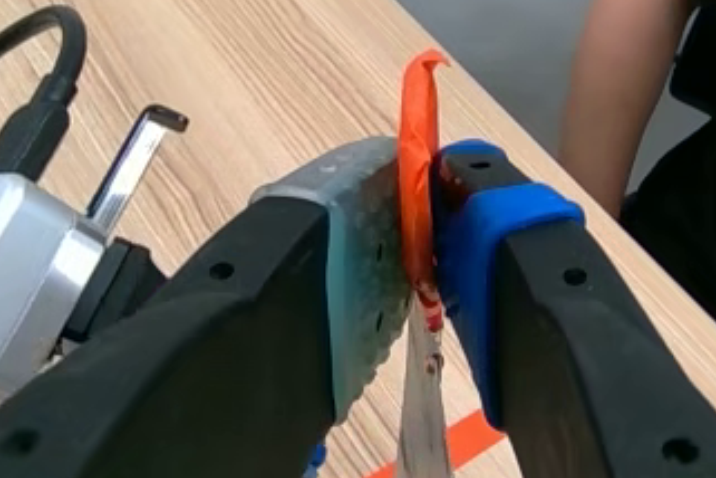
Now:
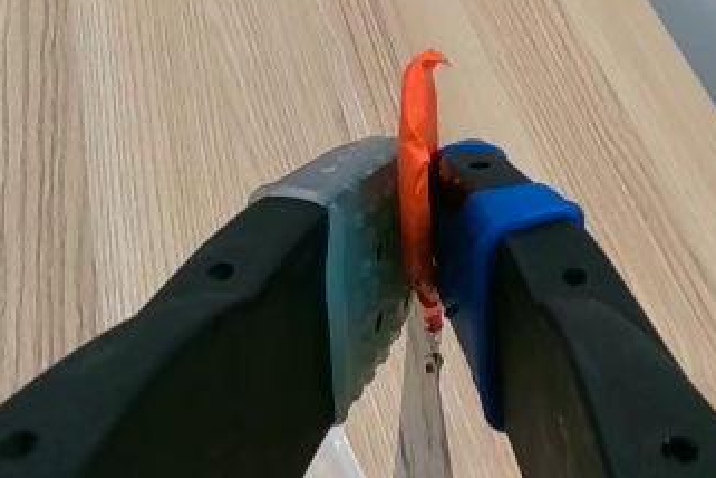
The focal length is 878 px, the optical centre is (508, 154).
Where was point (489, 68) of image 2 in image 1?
[174, 8]
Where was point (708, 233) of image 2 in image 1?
[396, 98]
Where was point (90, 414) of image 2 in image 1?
on the gripper
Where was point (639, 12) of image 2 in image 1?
out of view
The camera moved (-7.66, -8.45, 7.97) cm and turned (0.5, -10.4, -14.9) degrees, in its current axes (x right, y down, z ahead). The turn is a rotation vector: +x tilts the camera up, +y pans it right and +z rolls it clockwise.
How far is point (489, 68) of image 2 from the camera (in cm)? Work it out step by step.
Match in image 1: (174, 8)
Lens distortion: small
Corrected for the turn = (174, 8) rotated by (-0.5, 10.4, 14.9) degrees = (390, -35)
Parallax in y = -35 - 68 = -103 px
Pixels from centre = -35 - 154 = -189 px
Depth = (focal length · move down - pixels from centre · move ahead) / parallax = (878 · (-8.45) - (-189) · 7.97) / (-103) = (-7419.1 - (-1506.33)) / (-103) = -5912.77 / (-103) = 57.4 cm
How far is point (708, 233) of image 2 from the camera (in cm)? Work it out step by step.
Match in image 1: (396, 98)
Lens distortion: small
Corrected for the turn = (396, 98) rotated by (-0.5, 10.4, 14.9) degrees = (571, 100)
Parallax in x = 571 - 708 = -137 px
Pixels from centre = 571 - 508 = 63 px
Depth = (focal length · move right - pixels from centre · move ahead) / parallax = (878 · (-7.66) - 63 · 7.97) / (-137) = (-6725.48 - 502.11) / (-137) = -7227.59 / (-137) = 52.8 cm
